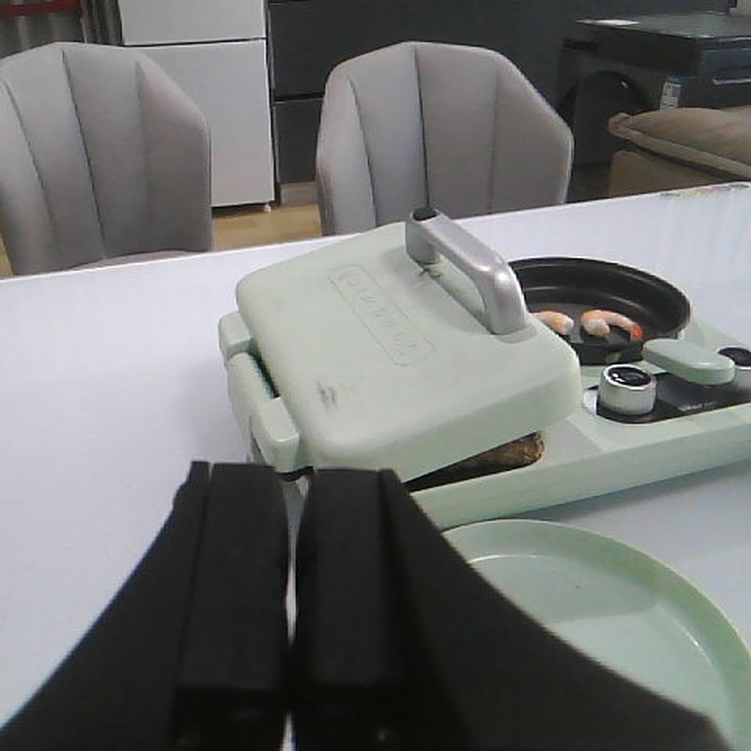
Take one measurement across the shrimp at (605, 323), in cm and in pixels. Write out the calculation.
Real size: about 4.4 cm
Edge pixels: (580, 321), (639, 327)
Size in the image = sqrt((639 - 580)^2 + (327 - 321)^2) = 59 px
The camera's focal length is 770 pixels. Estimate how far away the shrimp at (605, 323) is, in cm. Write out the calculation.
Distance = focal length * real size / size in the image = 770 * 4.4 / 59 = 57.4 cm
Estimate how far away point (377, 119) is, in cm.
143.3
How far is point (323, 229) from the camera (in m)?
1.402
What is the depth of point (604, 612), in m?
0.423
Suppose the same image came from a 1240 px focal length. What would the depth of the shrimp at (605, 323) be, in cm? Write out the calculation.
Distance = focal length * real size / size in the image = 1240 * 4.4 / 59 = 92.5 cm
